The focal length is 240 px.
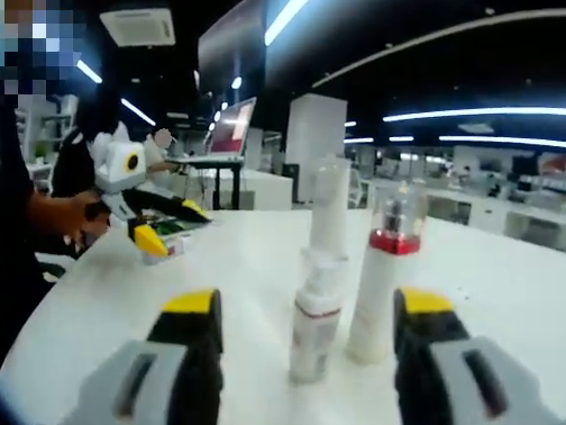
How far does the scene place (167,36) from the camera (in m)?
2.208

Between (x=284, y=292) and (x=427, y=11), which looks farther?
(x=427, y=11)

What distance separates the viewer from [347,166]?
0.732 ft

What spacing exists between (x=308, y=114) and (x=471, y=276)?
5.118 meters

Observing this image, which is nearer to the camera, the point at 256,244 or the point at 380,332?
the point at 380,332

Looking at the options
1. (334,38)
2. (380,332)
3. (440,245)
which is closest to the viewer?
(380,332)

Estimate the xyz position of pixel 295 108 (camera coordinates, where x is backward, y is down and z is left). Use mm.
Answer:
(-5125, -2417, -268)

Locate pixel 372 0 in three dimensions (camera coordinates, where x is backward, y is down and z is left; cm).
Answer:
(-160.2, -223.8, -88.6)

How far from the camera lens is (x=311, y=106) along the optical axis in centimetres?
490.6

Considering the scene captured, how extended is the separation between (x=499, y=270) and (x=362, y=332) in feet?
1.431

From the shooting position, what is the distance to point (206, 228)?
24.29 inches

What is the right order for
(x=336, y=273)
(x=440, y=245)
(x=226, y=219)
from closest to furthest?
(x=336, y=273), (x=440, y=245), (x=226, y=219)

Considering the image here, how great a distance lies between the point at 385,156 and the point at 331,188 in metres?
5.807

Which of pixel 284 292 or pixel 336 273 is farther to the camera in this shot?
pixel 284 292

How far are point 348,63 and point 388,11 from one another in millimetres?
1573

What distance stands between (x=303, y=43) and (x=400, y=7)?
163.6 cm

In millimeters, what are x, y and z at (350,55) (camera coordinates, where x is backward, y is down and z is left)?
(-2983, -2444, -1016)

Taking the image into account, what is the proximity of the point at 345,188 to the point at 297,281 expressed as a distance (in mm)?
227

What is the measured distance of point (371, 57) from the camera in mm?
2830

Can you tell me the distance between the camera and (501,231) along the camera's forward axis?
1.403 m

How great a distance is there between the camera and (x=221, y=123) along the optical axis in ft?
3.551

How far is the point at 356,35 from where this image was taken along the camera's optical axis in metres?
2.392

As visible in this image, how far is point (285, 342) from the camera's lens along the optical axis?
24.2cm
